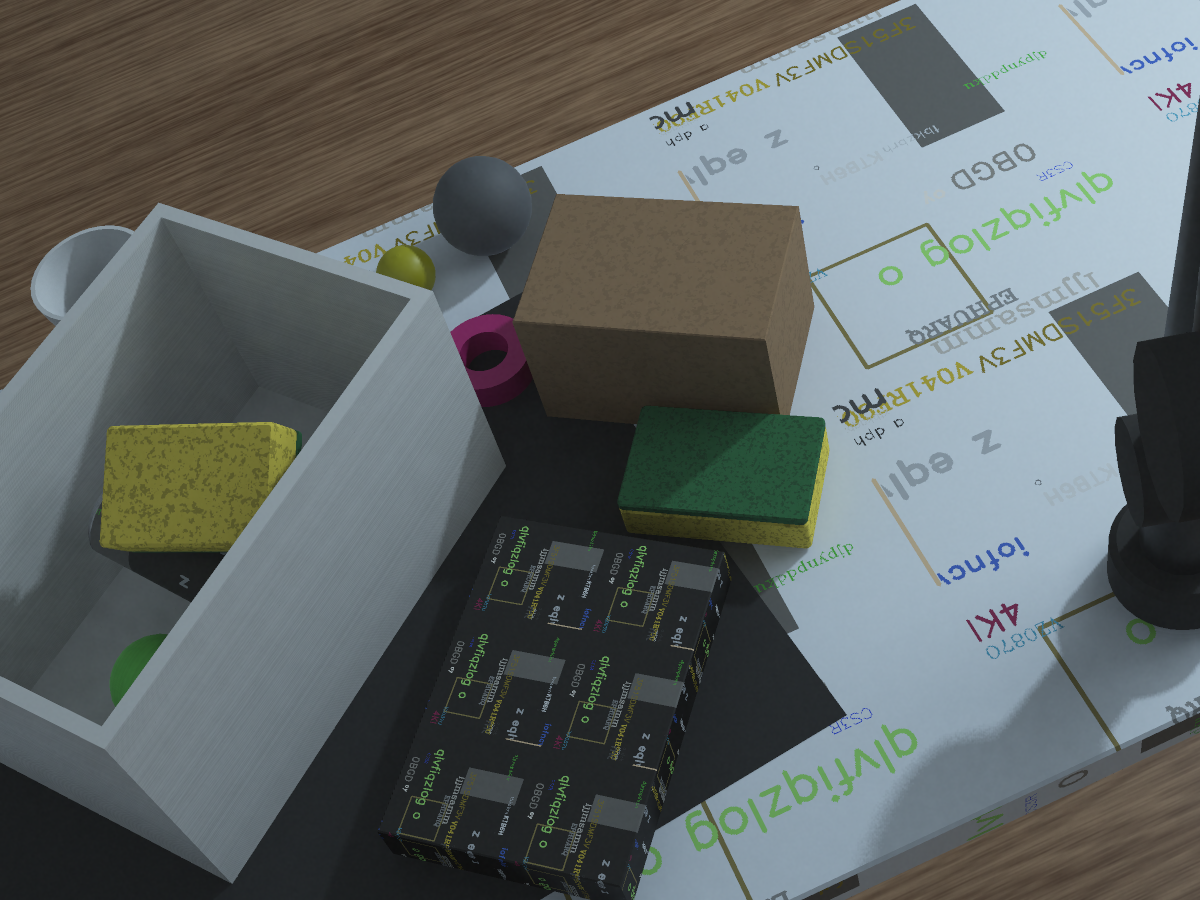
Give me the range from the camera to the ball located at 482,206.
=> around 117.3 centimetres
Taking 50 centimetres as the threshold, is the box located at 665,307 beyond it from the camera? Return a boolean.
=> true
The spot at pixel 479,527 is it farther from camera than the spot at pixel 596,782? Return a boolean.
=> true
